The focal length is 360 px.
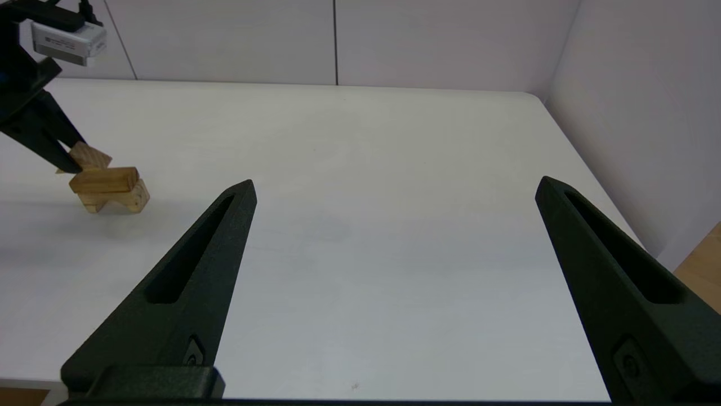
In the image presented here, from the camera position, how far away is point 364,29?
57.6 cm

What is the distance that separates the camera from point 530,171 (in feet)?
1.546

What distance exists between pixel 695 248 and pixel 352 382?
37.9cm

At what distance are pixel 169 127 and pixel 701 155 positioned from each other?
2.133 ft

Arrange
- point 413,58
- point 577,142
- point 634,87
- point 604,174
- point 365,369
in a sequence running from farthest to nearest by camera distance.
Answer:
point 413,58
point 577,142
point 604,174
point 634,87
point 365,369

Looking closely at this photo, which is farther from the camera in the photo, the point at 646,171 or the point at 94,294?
the point at 646,171

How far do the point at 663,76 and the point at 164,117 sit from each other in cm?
66.4

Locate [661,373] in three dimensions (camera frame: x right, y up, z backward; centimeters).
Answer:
(5.6, -3.1, -6.8)

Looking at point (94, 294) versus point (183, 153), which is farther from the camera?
point (183, 153)

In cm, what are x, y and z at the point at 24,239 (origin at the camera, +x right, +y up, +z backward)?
(-34.0, -3.4, -36.6)

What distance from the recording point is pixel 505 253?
358mm

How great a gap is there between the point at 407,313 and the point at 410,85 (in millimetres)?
450

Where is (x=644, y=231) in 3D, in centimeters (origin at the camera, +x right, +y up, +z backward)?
(31.5, -2.9, -40.1)

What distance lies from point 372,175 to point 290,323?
224 millimetres

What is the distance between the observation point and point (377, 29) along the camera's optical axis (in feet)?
1.888

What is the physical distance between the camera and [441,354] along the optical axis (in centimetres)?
27.6

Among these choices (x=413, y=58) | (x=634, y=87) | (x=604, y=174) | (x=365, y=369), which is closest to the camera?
(x=365, y=369)

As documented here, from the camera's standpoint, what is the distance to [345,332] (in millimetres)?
290

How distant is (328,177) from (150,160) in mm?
241

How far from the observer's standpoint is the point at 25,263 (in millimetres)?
341

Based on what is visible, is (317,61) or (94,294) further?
(317,61)

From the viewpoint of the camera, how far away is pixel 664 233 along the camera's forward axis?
1.228ft

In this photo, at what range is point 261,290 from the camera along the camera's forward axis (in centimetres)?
32.1
